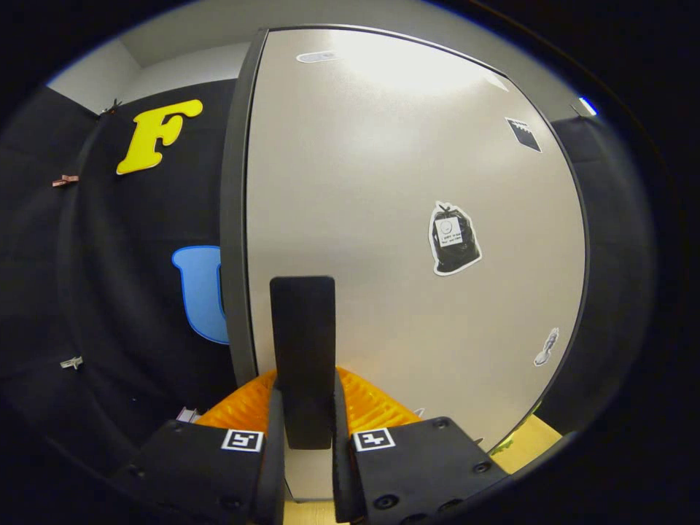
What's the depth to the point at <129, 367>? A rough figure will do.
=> It's about 41 centimetres away.
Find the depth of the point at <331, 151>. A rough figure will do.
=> It's roughly 14 centimetres from the lens.
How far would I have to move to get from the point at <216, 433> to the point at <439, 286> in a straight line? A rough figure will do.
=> 16 centimetres or so.
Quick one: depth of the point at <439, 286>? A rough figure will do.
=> Approximately 16 centimetres.
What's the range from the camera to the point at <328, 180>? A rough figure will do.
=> I'd estimate 14 centimetres.
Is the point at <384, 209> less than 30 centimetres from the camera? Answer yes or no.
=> yes
